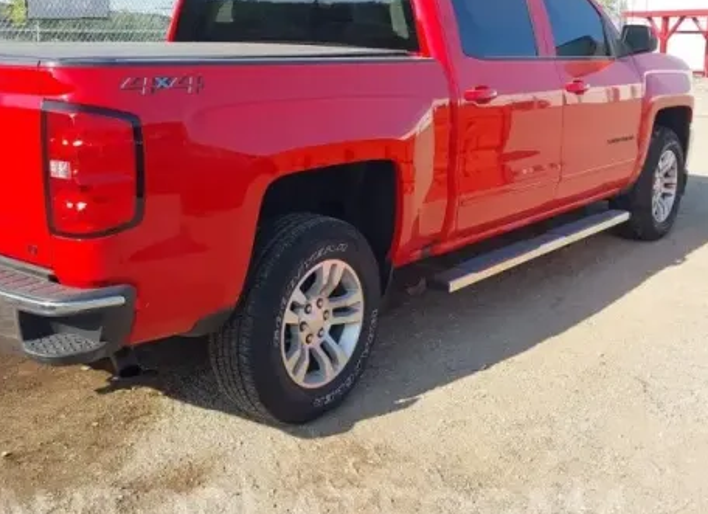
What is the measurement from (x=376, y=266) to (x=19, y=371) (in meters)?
1.73

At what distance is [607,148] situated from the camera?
5.74 meters

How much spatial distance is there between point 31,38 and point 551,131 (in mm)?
6335

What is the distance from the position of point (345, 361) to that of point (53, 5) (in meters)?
6.04

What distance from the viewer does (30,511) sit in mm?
2987

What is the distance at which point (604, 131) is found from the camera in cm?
563

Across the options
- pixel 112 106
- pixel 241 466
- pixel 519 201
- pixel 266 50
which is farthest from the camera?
pixel 519 201

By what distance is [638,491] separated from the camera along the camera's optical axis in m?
3.28

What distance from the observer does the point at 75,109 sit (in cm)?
258

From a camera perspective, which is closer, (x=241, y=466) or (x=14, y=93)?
(x=14, y=93)

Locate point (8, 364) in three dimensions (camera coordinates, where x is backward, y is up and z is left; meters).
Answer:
(-4.14, -0.50, 1.63)

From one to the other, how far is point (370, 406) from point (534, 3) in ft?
8.30

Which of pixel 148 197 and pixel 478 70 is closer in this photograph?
pixel 148 197

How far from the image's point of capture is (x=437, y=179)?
408 centimetres

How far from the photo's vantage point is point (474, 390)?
4.07 m

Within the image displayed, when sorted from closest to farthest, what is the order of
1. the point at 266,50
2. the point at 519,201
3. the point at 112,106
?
1. the point at 112,106
2. the point at 266,50
3. the point at 519,201

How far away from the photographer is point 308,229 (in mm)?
3484

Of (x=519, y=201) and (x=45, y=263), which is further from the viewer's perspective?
(x=519, y=201)

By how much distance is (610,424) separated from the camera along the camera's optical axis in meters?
3.80

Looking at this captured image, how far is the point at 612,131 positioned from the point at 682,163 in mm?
1594

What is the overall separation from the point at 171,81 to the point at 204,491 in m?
1.44

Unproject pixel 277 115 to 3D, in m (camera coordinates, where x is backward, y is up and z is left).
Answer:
(-3.19, 0.52, 0.28)

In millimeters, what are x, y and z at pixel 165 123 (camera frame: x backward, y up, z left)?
(-2763, 424, 599)
